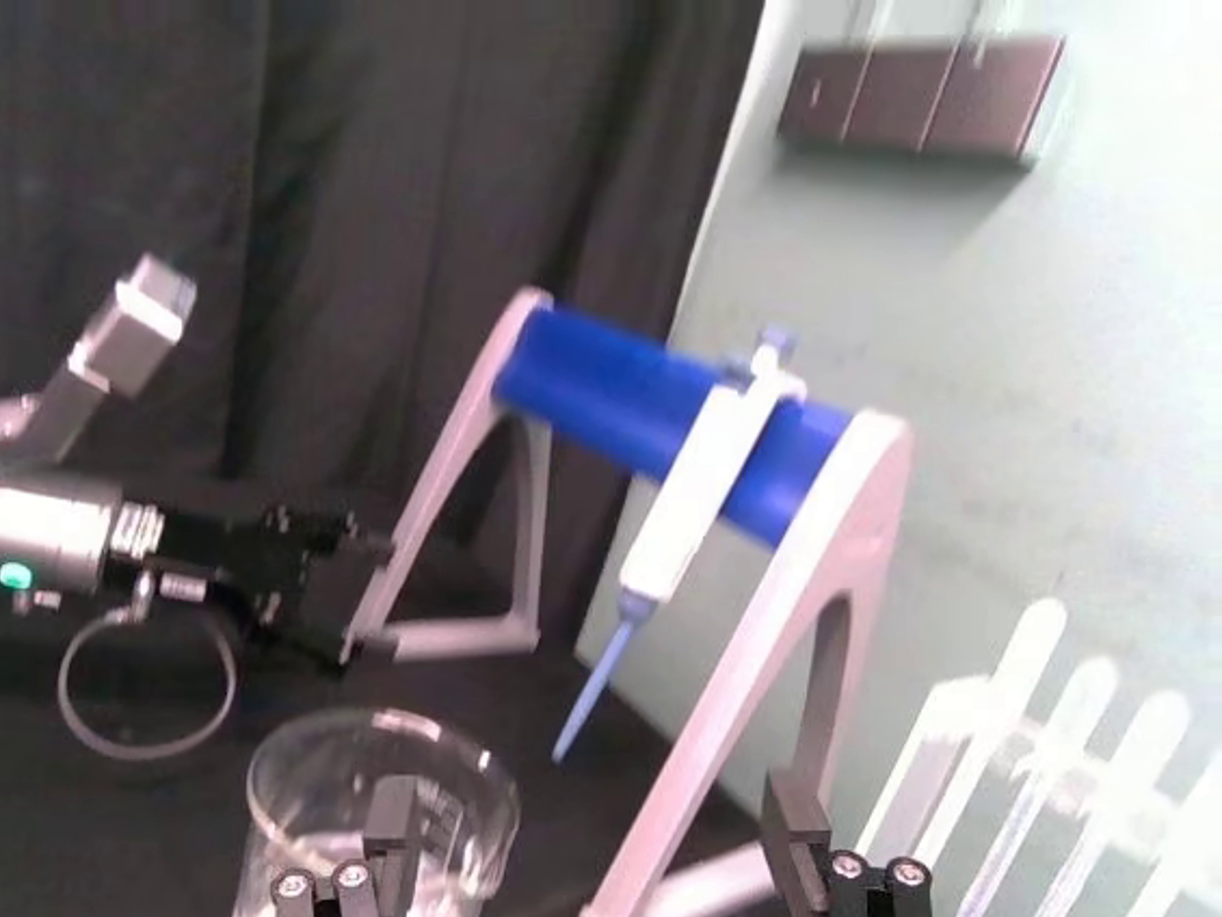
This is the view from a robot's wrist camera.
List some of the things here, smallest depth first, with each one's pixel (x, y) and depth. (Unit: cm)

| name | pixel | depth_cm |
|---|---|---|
| white pipette | [732, 418] | 39.9 |
| brown switch box | [991, 100] | 70.1 |
| brown switch box | [900, 89] | 76.7 |
| brown switch box | [818, 107] | 83.8 |

